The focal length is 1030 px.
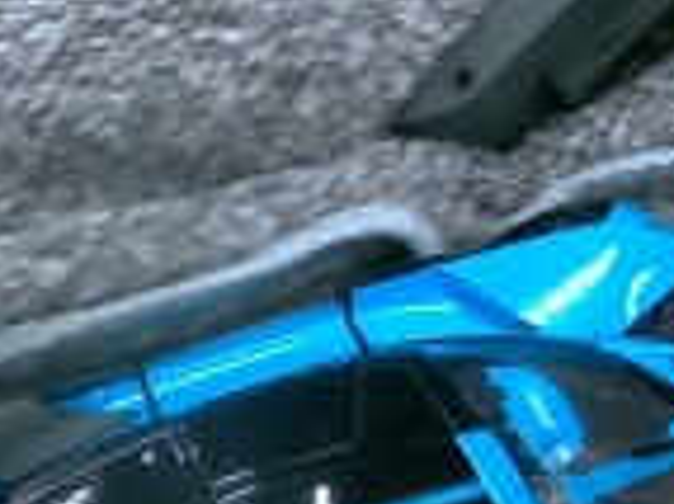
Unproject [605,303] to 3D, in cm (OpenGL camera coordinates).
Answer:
(3.1, -0.6, -12.4)

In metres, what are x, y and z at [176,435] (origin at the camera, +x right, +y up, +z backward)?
(-0.016, -0.018, -0.097)

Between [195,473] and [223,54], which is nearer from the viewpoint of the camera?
[195,473]

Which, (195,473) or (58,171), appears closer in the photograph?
(195,473)

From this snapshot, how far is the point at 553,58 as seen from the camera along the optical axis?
0.13 m

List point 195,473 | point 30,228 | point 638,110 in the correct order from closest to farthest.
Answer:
point 195,473 < point 30,228 < point 638,110

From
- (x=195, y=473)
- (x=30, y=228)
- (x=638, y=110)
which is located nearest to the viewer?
(x=195, y=473)

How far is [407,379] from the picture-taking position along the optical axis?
0.11 m

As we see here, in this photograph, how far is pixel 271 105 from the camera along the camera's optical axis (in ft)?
0.40

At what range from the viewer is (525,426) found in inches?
4.33

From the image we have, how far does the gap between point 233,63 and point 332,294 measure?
2.9 centimetres

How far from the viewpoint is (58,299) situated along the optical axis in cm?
11.0

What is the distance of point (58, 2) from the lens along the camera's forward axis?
0.384 ft

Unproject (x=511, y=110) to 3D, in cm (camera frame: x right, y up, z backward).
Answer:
(2.1, 1.8, -13.5)

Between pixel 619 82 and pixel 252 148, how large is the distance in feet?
0.16

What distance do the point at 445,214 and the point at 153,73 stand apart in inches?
1.58

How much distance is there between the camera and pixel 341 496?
0.09 meters

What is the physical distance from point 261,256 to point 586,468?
42 millimetres

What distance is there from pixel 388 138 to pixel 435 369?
36mm

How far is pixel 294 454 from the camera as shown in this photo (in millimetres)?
95

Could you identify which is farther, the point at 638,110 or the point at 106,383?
the point at 638,110

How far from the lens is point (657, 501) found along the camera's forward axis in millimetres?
108
